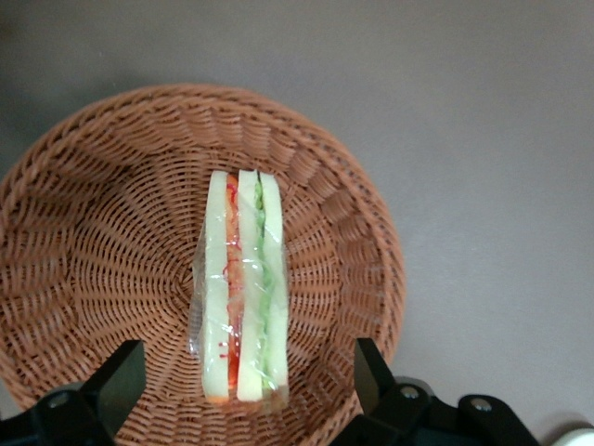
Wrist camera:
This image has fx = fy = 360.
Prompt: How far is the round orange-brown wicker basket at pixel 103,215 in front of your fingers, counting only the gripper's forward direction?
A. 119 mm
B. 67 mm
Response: A

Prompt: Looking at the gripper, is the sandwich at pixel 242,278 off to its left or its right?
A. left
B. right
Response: A

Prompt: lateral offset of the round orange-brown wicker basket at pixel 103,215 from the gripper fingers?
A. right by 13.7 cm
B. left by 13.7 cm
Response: B

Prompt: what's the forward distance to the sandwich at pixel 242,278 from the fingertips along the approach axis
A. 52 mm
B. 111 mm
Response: A

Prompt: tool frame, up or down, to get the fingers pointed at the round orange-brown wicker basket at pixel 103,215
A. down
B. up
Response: B

